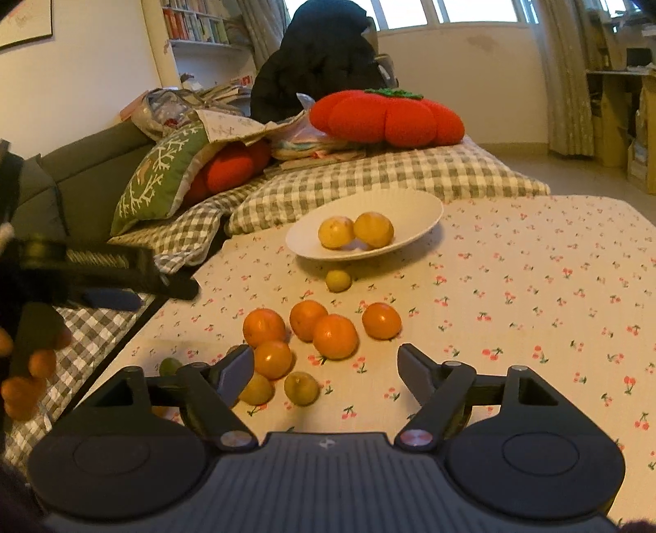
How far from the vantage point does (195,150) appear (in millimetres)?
634

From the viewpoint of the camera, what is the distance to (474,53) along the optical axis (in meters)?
1.607

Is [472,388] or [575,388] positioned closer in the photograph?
[472,388]

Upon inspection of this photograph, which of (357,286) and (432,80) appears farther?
(432,80)

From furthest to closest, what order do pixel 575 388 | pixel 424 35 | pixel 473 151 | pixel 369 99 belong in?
pixel 424 35 > pixel 369 99 > pixel 473 151 > pixel 575 388

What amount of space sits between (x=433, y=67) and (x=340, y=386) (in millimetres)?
2425

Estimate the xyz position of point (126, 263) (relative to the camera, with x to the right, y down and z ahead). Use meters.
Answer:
(-0.113, -0.009, 0.147)

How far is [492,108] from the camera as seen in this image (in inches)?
71.22

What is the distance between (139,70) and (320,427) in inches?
72.01

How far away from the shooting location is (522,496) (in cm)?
3.3

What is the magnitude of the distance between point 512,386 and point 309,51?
4.994 feet

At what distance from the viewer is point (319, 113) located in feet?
2.053

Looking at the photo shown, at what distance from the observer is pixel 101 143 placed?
803mm

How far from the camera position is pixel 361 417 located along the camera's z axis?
0.201m

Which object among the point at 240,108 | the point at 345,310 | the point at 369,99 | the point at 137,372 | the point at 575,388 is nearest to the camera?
the point at 137,372

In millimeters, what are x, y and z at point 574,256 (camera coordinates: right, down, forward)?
(298, -27, 274)

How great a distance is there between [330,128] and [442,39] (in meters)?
1.980

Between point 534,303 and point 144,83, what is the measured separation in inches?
72.57

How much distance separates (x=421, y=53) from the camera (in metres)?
1.752

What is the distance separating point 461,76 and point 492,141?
0.572 metres

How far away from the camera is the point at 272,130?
2.322ft

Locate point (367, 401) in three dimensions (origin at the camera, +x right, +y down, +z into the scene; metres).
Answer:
(0.031, 0.091, 0.212)

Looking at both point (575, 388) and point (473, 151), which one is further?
point (473, 151)
